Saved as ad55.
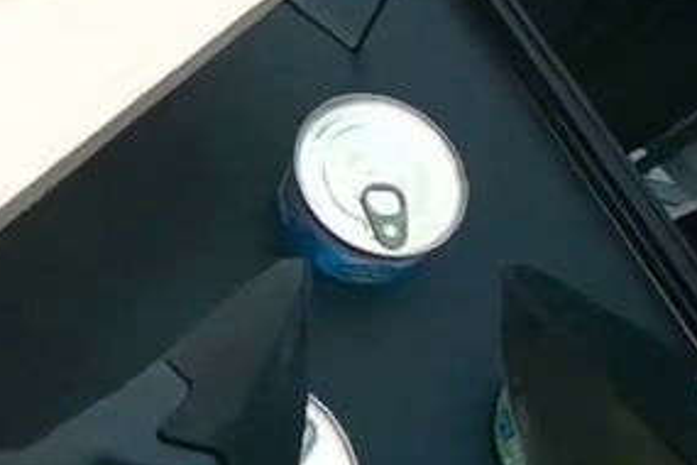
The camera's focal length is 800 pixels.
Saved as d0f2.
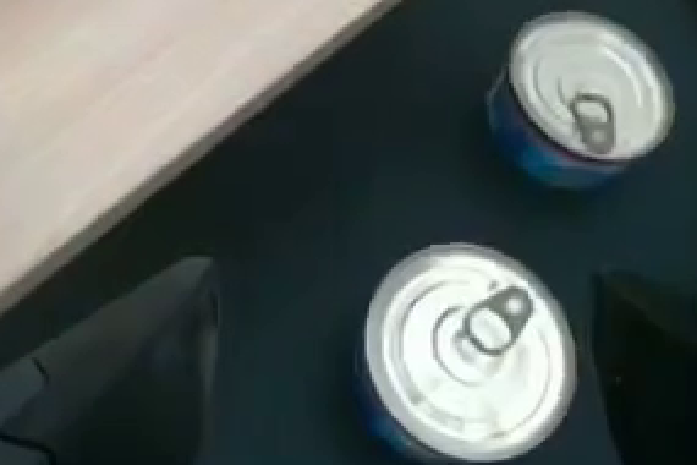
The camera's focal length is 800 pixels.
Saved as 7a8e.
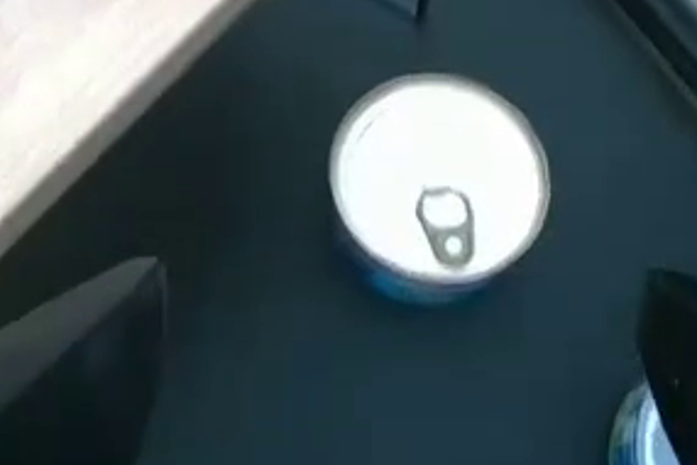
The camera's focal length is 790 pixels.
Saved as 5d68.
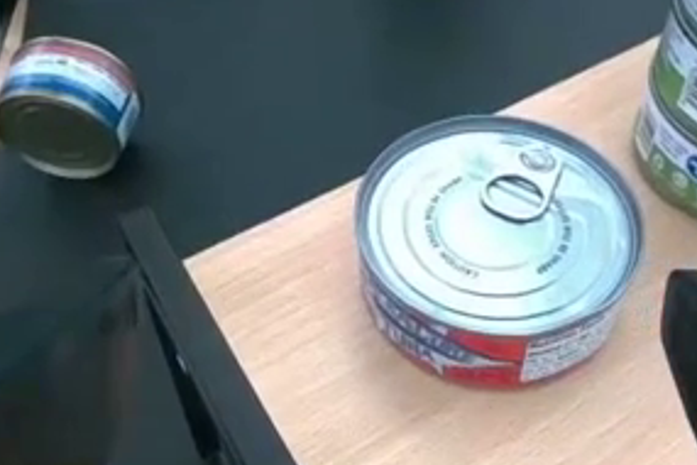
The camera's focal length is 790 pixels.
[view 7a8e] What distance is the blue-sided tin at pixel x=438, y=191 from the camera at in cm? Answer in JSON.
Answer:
{"result_cm": 30.5}
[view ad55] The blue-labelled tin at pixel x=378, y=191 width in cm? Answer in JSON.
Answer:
{"result_cm": 8.0}
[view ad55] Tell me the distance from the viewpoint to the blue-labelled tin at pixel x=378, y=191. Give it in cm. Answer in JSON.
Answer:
{"result_cm": 36.5}
